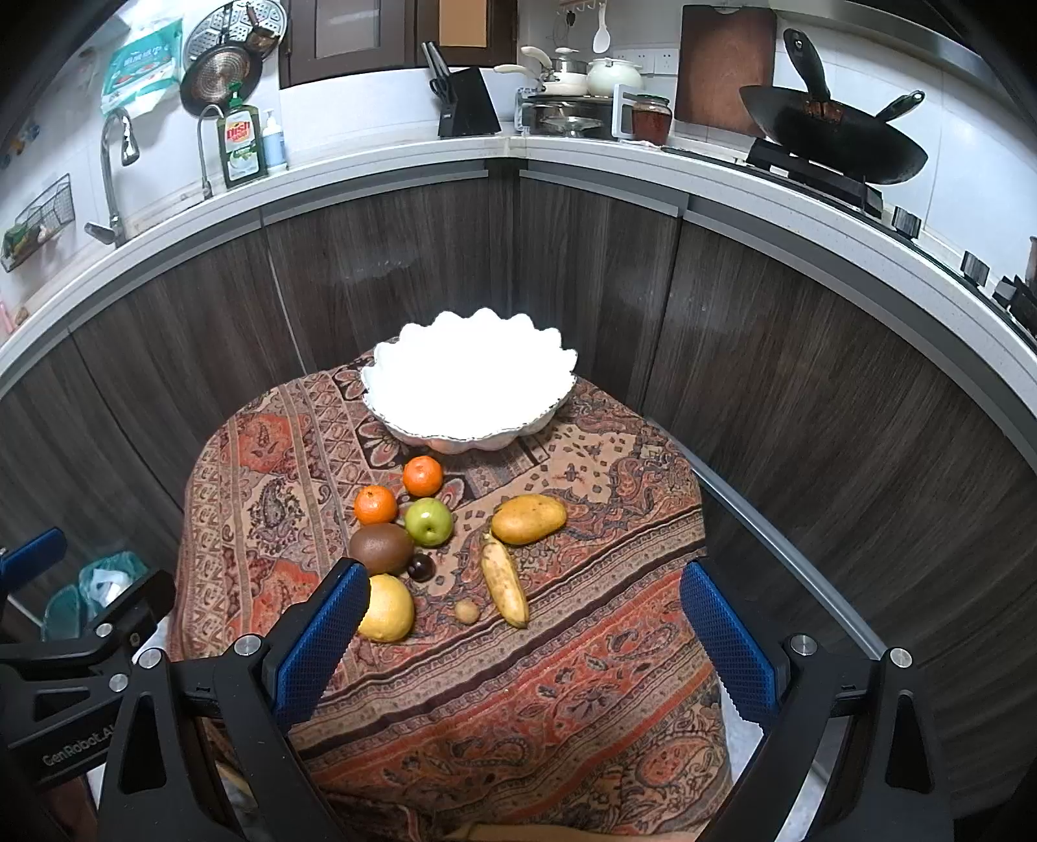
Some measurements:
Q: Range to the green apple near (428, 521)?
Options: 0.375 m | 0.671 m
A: 0.375 m
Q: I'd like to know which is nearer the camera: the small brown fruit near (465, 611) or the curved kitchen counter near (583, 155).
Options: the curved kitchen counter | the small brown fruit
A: the small brown fruit
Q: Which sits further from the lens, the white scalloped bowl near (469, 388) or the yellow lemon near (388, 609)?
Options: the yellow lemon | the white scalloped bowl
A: the white scalloped bowl
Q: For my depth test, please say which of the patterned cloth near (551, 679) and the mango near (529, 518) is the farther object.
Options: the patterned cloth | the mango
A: the mango
